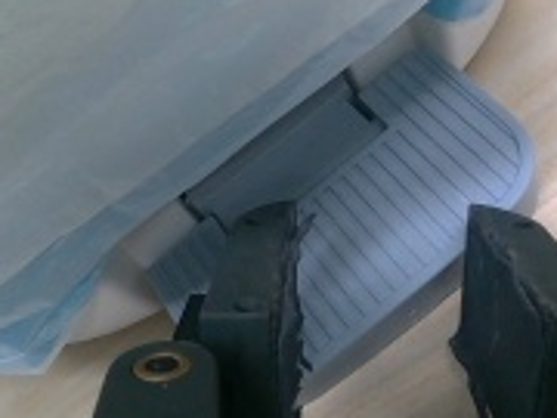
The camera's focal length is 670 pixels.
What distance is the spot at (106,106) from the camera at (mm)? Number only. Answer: 83
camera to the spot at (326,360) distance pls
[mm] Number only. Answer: 106
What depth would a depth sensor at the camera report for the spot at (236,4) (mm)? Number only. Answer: 82
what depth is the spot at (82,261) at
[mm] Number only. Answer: 105
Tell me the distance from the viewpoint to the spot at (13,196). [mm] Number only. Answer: 85
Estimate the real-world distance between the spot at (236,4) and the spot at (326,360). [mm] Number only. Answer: 56
